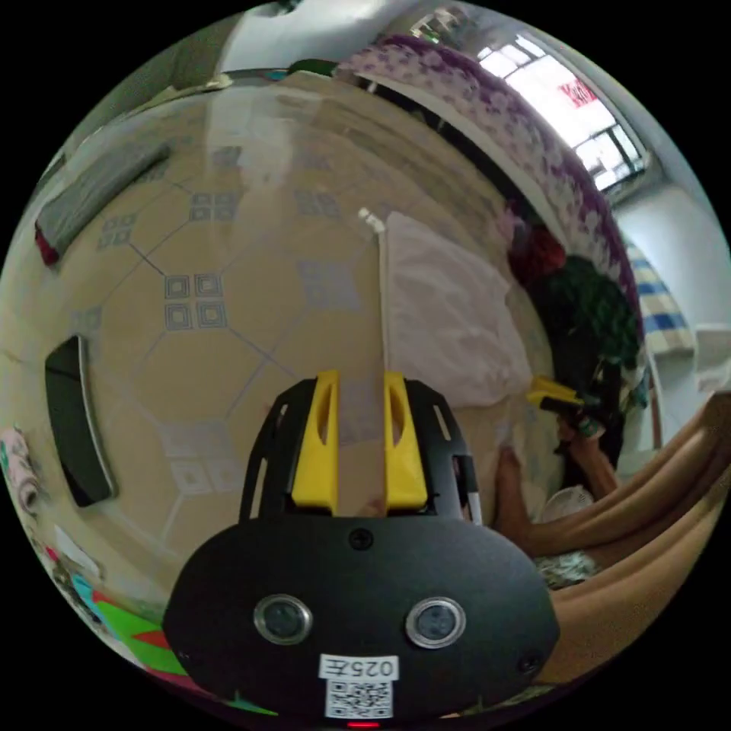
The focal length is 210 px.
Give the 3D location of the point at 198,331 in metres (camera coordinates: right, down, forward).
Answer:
(-0.191, -0.047, 0.192)

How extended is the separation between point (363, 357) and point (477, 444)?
0.28 m

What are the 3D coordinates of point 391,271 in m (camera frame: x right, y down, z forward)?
(0.039, -0.168, 0.329)

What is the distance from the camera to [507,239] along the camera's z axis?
2.378 feet

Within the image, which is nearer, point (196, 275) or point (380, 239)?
point (196, 275)

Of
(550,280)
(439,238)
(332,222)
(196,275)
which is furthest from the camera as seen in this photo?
(550,280)

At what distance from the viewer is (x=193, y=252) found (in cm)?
19.5

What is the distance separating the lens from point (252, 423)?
0.21 metres

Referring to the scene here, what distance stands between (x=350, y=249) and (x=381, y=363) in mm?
185

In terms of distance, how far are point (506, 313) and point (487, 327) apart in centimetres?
14.2

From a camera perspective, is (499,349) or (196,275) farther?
(499,349)

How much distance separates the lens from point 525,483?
463 mm

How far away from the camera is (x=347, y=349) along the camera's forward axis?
10.52 inches

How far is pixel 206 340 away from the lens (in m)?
0.20

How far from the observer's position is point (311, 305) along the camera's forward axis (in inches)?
10.01

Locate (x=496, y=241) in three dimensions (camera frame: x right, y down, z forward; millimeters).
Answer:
(501, -519, 655)

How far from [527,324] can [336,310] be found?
69.8 cm

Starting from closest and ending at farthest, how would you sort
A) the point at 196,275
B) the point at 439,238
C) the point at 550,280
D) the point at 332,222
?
1. the point at 196,275
2. the point at 332,222
3. the point at 439,238
4. the point at 550,280

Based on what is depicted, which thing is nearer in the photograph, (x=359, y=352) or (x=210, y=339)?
(x=210, y=339)

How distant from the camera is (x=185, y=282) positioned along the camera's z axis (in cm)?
18.8

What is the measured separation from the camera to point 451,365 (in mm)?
336

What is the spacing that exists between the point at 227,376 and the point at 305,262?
17.9 centimetres

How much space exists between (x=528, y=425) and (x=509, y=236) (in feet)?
2.68
